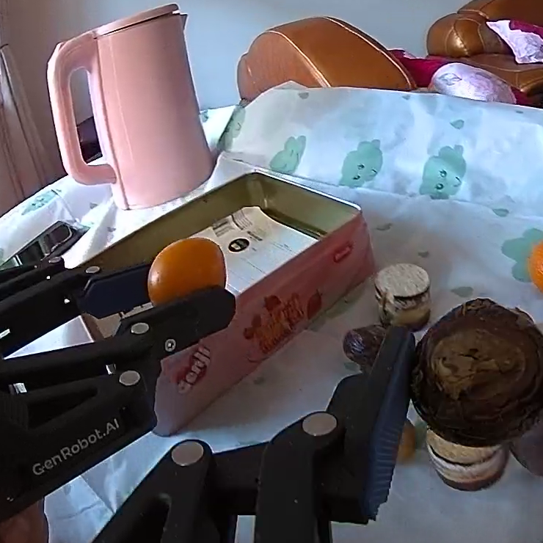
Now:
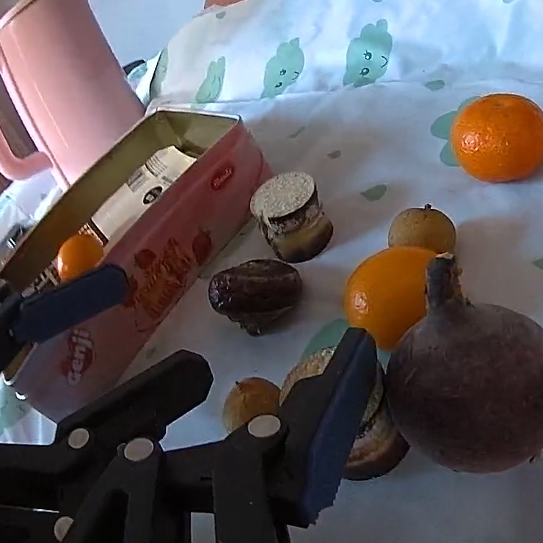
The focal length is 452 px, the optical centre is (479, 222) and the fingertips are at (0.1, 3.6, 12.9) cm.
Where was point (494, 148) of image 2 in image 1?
out of view
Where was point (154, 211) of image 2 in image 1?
[287, 267]
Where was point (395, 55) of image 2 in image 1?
[467, 179]
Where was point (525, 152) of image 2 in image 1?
out of view
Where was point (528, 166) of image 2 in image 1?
out of view
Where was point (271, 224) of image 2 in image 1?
[393, 300]
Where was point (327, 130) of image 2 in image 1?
[413, 231]
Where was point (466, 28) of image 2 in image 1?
[529, 169]
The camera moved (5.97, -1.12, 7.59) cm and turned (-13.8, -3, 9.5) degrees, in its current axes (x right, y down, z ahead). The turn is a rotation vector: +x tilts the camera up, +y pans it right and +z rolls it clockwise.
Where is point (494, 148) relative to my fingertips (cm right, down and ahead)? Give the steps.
In image 1: out of view, so can't triangulate
Estimated depth ≈ 19.8 cm
Right of the camera = (x - centre x) × depth / focal length = (494 - 479) × 19.8 / 452 = 0.7 cm
Down from the camera = (y - centre y) × depth / focal length = (148 - 222) × 19.8 / 452 = -3.2 cm
Offset = (right, down, depth) - fingertips = (0.7, -3.2, 19.8) - (0.1, 3.6, 12.9) = (0.6, -6.8, 6.9) cm
Between the fingers? no
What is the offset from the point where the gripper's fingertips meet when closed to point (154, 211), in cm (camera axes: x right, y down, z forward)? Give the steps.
In image 1: (287, 267)
Lens distortion: too large to triangulate
Estimated depth ≈ 17.6 cm
Right of the camera ≈ -15.7 cm
Down from the camera ≈ -0.5 cm
Offset = (right, down, depth) - fingertips = (-15.7, -0.5, 17.6) - (0.1, 3.6, 12.9) = (-15.8, -4.1, 4.7) cm
Between the fingers? no
